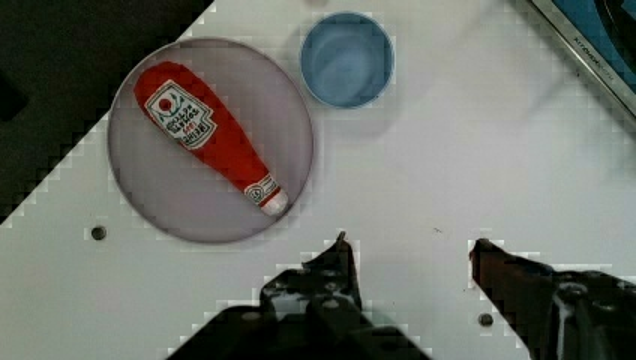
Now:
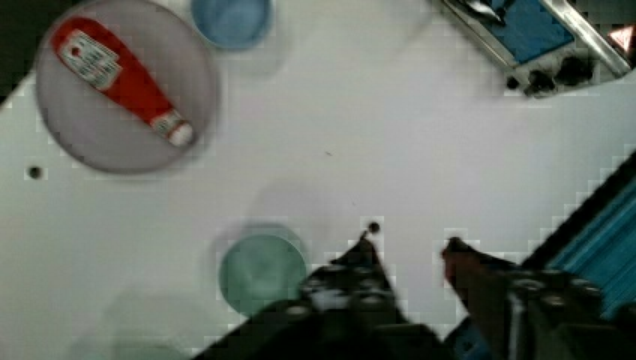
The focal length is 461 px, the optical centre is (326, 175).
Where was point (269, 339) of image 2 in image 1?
on the gripper
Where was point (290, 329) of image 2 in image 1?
on the gripper
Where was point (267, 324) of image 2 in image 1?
on the gripper
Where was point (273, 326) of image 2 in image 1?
on the gripper
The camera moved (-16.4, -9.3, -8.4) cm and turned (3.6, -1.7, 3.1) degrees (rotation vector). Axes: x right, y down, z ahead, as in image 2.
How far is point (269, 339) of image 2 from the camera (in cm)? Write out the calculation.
In image 1: it moves with the camera, so can't triangulate
Depth by eye ≈ 9.4 cm
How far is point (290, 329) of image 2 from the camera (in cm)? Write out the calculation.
In image 1: it moves with the camera, so can't triangulate
Depth by eye ≈ 9.8 cm
